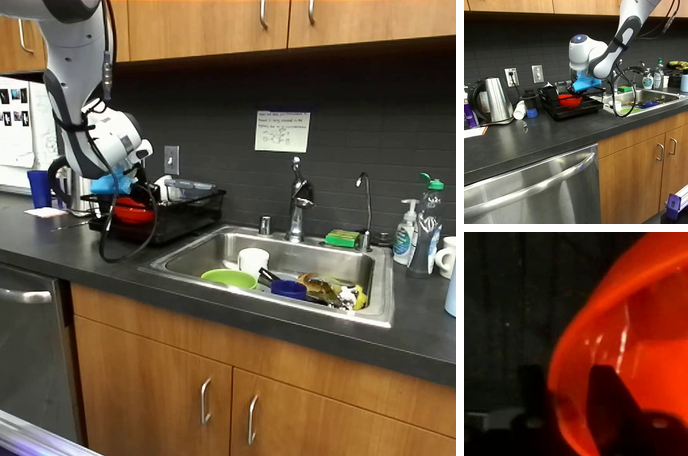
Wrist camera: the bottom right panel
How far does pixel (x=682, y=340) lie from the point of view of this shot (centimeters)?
Around 19.4cm.
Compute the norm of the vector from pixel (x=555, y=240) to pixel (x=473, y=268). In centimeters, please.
Just about 3.4cm.
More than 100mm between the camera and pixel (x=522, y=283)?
yes
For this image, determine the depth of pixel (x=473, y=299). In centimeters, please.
Roughly 20.6cm.
